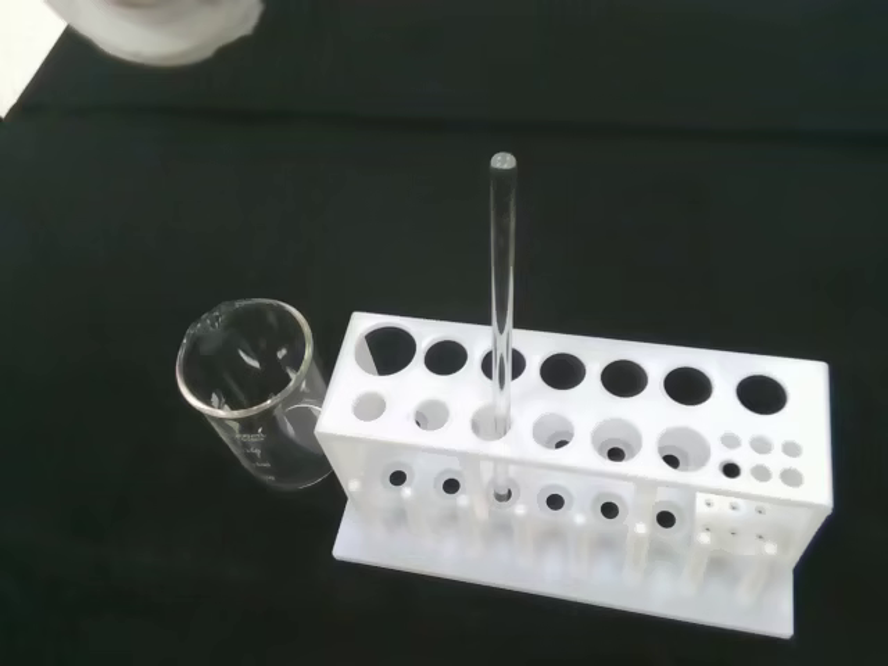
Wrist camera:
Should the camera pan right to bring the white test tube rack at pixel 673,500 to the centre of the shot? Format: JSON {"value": "yes"}
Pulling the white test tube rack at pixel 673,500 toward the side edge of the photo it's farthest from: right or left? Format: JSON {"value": "left"}
